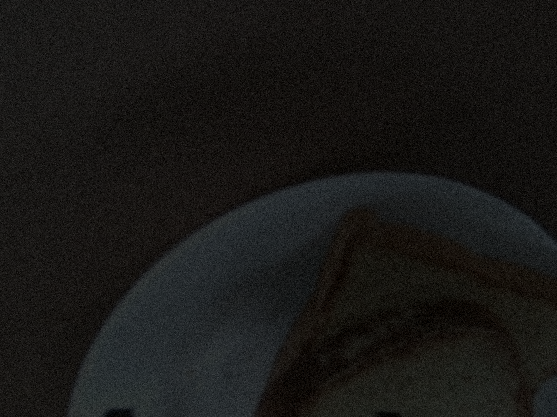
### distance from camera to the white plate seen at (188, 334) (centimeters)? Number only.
22.3

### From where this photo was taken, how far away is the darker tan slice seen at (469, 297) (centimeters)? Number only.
20.8

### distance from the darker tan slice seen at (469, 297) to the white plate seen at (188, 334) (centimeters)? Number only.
10.8

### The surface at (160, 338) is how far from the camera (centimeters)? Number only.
21.1

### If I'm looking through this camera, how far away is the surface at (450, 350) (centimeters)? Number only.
18.8

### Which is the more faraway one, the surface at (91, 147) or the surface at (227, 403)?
surface at (227, 403)

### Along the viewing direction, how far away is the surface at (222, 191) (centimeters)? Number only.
22.5

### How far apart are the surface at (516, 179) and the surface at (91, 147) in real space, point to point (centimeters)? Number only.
17.7

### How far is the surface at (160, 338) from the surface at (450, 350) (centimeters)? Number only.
10.4

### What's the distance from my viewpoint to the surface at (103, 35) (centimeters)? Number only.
20.2

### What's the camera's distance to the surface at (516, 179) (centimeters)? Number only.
24.7

